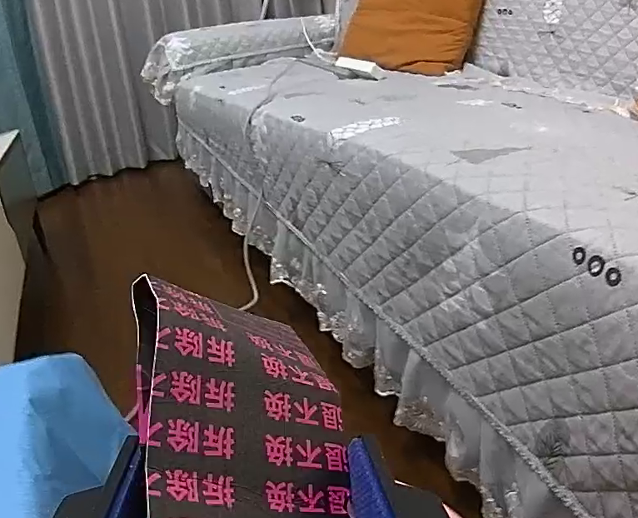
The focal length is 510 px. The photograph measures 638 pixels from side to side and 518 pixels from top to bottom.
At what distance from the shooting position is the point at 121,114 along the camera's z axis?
2115 mm

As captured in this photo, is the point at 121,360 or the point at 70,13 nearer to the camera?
the point at 121,360

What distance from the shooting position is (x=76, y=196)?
200.0 cm

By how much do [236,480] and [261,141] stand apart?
895mm

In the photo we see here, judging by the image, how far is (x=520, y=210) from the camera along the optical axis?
17.08 inches

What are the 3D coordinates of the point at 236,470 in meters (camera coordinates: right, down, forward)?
(-0.017, 0.045, 0.101)

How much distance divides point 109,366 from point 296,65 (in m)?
1.095

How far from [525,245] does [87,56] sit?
211.0 cm

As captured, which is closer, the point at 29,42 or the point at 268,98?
the point at 268,98

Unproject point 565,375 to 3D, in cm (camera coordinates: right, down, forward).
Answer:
(21.5, 9.2, 39.6)

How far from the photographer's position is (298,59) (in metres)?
1.728

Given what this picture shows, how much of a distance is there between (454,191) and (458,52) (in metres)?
0.893

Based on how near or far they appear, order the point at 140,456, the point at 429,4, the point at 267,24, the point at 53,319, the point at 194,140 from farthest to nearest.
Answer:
the point at 267,24, the point at 194,140, the point at 429,4, the point at 53,319, the point at 140,456

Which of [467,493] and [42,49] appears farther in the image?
[42,49]

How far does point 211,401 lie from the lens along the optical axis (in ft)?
0.354

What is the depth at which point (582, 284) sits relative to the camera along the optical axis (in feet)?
1.209

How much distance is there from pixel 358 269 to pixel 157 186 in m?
1.469

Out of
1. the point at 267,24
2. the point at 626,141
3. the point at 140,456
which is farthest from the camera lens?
the point at 267,24

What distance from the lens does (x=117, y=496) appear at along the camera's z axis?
8.3 cm

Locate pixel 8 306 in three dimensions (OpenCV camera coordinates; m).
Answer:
(-0.509, 0.068, 0.732)

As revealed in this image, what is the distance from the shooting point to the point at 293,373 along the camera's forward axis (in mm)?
129

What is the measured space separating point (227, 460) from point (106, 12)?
7.513 ft

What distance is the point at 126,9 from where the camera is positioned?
1.934 meters
